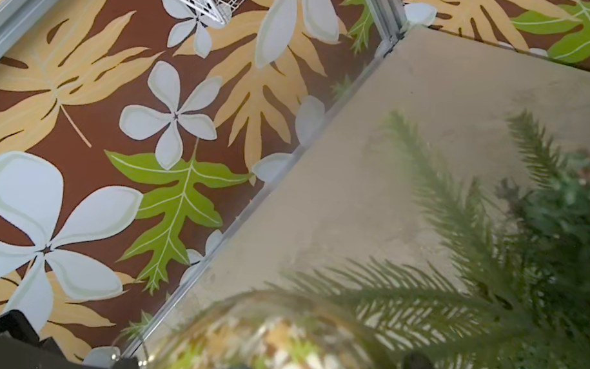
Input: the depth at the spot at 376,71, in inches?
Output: 28 in
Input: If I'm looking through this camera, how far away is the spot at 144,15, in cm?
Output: 50 cm
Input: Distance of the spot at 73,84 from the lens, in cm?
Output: 48 cm
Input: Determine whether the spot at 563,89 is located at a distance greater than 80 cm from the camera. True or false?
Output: false
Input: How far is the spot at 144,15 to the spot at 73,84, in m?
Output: 0.11 m
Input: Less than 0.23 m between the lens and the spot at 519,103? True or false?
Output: false
